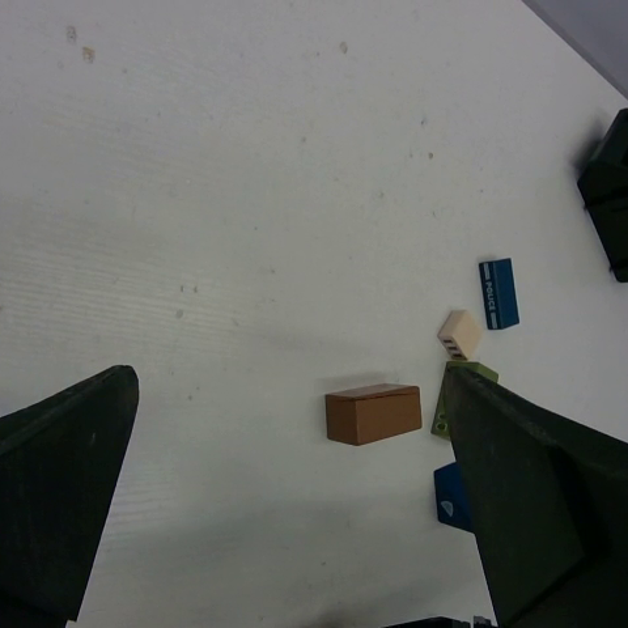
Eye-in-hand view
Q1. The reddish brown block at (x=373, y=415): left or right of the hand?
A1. right

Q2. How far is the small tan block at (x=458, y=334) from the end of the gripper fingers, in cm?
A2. 28.5 cm

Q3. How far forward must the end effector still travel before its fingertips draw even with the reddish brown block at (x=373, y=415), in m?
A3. 0.087 m

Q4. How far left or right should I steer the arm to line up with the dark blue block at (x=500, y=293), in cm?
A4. 17.2 cm to the right

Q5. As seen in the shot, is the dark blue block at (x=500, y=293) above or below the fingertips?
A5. above

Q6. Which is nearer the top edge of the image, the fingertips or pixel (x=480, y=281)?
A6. pixel (x=480, y=281)

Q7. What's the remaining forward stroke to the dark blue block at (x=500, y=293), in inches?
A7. 9.0 in

